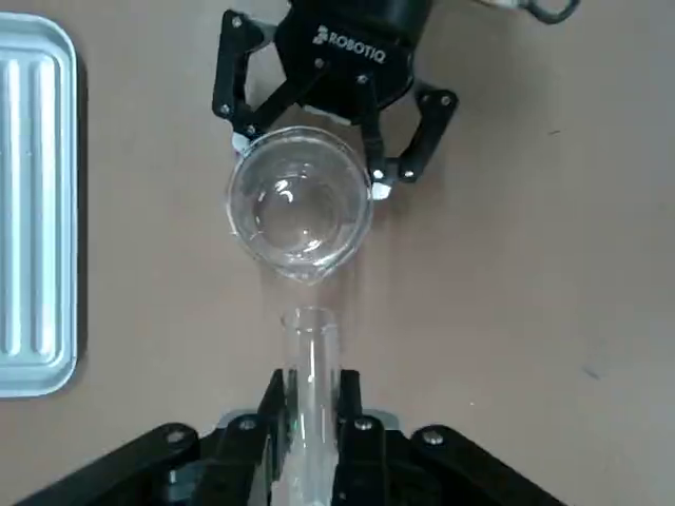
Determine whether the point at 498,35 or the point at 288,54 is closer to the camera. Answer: point at 288,54
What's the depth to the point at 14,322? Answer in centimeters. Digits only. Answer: 28.7
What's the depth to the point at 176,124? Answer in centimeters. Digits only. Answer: 29.9
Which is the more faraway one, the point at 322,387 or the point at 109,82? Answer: point at 109,82
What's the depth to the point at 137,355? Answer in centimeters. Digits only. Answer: 30.2
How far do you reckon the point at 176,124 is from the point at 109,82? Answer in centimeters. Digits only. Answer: 5.5
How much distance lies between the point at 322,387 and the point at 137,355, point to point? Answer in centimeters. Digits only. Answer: 22.1
